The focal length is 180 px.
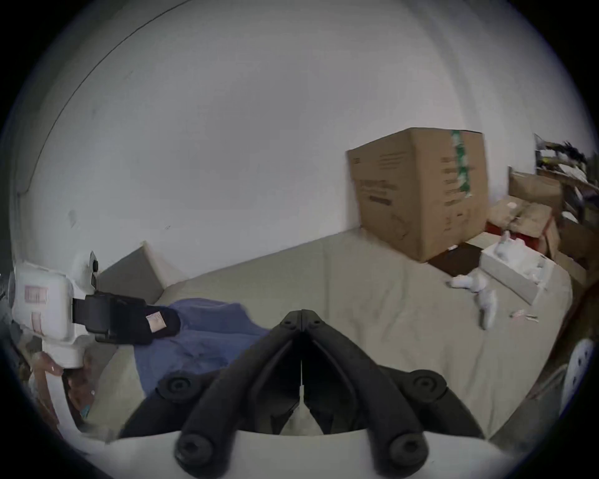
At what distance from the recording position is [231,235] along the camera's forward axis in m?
1.05

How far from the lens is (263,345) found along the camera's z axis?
0.07 metres

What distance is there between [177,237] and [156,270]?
336 millimetres

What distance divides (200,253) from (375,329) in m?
1.10

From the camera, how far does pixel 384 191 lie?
730mm

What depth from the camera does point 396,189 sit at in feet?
2.05

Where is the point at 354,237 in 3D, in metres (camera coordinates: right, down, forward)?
(0.313, -0.012, 0.975)

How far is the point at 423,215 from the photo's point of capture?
0.52 meters

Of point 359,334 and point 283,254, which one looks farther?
point 283,254

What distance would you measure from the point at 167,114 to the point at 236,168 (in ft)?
2.16

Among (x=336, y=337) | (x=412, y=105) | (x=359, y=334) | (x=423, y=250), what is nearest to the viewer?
(x=336, y=337)

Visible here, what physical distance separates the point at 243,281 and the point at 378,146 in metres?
0.90

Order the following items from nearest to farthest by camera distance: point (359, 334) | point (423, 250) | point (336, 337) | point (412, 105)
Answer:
point (336, 337) → point (359, 334) → point (423, 250) → point (412, 105)

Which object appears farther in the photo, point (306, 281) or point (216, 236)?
point (216, 236)

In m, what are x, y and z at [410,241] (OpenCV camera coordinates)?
(0.449, 0.007, 0.627)

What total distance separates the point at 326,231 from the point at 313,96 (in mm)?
859

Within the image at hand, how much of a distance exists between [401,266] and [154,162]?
4.915ft

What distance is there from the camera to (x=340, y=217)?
1.10 m

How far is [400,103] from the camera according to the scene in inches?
34.06

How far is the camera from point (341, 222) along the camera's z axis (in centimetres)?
111.3

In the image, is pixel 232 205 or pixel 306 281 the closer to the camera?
pixel 306 281

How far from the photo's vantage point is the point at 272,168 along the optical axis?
38.04 inches

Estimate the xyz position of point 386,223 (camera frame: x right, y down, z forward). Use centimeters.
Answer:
(42.2, -7.8, 79.2)
